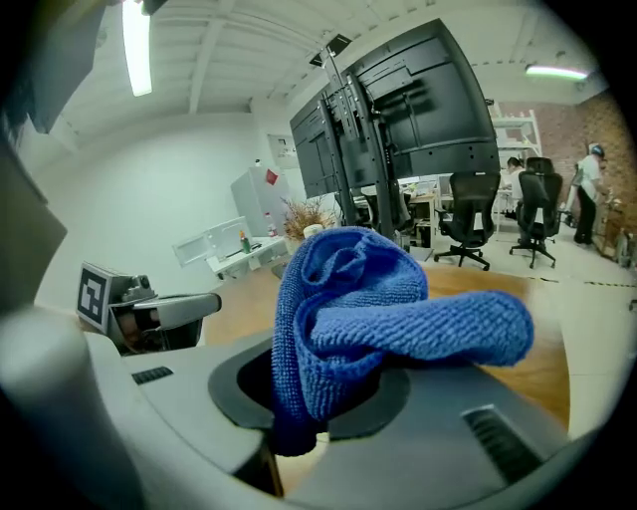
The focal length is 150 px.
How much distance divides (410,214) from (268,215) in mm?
1743

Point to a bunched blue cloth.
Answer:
(348, 310)

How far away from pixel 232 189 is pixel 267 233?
827mm

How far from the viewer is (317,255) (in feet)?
0.317

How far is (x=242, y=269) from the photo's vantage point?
1186 millimetres

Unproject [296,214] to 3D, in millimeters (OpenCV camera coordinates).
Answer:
(-78, -154, 576)

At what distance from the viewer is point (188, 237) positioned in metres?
1.510

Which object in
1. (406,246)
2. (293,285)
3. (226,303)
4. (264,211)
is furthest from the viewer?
(264,211)

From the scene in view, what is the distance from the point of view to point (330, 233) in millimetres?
103

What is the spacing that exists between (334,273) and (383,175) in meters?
0.618

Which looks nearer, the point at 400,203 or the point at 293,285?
the point at 293,285

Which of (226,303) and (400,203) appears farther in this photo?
(400,203)

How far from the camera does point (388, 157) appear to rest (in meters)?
0.570

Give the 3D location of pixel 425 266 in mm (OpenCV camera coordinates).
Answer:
(321, 37, 384)

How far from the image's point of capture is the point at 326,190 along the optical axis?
3.159 ft

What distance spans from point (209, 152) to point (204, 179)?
38.6 centimetres

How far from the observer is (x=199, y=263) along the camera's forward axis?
5.418 ft

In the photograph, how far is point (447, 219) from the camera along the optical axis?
4.185 ft
